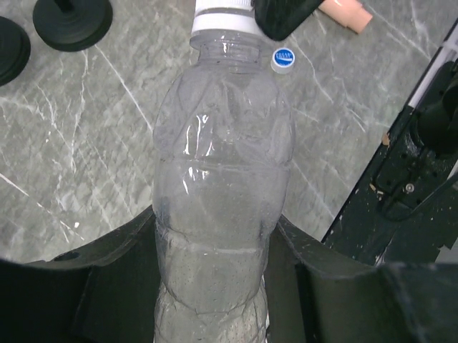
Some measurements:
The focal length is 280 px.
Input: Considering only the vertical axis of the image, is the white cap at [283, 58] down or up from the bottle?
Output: up
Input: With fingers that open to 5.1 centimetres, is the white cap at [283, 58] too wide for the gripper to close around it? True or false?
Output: false
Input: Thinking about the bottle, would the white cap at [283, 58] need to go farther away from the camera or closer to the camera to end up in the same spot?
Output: closer
